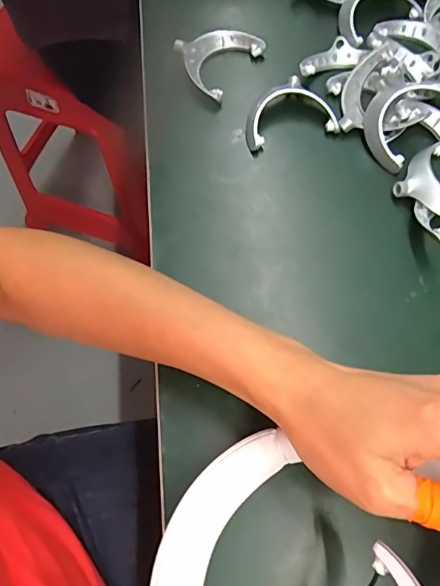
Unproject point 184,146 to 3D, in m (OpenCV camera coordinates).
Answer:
(-0.028, -0.116, 0.372)

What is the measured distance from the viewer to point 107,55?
0.661 meters

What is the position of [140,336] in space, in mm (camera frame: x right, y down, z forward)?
(-45, 24, 264)

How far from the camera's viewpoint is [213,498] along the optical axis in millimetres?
252

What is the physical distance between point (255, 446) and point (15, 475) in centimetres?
29.5

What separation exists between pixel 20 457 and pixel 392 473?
15.86 inches

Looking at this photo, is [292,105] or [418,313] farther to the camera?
[292,105]

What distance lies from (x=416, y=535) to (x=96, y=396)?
89.0cm

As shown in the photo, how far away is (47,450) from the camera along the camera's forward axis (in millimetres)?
478

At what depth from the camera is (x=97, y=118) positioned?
2.506 ft

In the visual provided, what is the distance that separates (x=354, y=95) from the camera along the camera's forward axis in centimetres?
37.8

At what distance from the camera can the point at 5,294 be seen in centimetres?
27.8

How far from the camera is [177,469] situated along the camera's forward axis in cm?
28.0

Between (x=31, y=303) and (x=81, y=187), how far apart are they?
1.040 metres

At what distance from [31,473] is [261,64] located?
1.429 ft

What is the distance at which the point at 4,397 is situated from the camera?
103.7cm

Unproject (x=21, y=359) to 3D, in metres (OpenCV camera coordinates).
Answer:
(-0.441, 0.147, 1.045)

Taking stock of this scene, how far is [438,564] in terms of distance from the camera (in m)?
0.256

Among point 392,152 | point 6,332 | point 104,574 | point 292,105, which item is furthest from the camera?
point 6,332

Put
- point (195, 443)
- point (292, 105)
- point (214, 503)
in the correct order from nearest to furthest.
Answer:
point (214, 503) → point (195, 443) → point (292, 105)

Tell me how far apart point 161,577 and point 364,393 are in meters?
0.131

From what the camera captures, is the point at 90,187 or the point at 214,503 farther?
the point at 90,187

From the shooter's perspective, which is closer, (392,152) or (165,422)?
(165,422)
